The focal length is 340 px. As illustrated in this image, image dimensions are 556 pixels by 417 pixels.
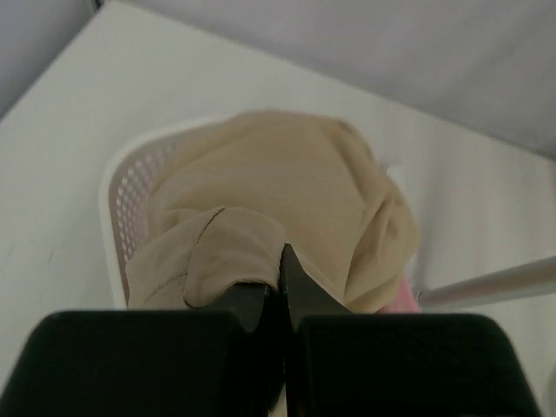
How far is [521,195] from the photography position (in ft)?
1.629

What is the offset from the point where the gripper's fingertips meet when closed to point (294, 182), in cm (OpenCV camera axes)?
(1.1, -3.6, 6.6)

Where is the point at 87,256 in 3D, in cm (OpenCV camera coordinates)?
(-21.2, 5.0, 36.9)

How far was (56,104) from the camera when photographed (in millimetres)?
440

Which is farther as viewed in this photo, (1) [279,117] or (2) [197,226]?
(1) [279,117]

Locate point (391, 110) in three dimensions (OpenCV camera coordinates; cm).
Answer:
(17.0, -15.5, 52.2)

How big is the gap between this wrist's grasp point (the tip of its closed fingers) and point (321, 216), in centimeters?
6.5

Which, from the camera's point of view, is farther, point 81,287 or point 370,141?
point 370,141

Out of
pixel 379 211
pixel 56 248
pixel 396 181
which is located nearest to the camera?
pixel 379 211

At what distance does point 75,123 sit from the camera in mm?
433

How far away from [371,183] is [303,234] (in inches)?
3.49

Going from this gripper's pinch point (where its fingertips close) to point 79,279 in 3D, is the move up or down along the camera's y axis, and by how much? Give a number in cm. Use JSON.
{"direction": "down", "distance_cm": 5.5}

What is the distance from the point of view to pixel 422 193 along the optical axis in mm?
469

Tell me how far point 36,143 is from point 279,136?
34.2 cm

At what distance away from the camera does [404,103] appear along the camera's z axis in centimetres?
54.2

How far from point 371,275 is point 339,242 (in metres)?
0.052

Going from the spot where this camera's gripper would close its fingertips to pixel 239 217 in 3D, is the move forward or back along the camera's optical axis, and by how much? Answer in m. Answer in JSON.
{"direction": "back", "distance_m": 0.027}

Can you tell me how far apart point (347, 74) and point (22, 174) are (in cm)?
46.3

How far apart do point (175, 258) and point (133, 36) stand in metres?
0.511

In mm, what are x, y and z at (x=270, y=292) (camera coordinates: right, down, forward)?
(-3, 22, 93)

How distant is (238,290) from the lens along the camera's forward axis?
0.094 m

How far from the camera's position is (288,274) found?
0.107 m

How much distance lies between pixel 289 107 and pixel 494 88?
294 mm

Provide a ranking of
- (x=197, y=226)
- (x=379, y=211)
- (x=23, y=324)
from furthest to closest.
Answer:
(x=23, y=324)
(x=379, y=211)
(x=197, y=226)

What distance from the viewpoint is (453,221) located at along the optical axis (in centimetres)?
45.9

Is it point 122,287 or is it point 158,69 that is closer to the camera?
point 122,287

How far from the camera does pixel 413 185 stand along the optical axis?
472mm
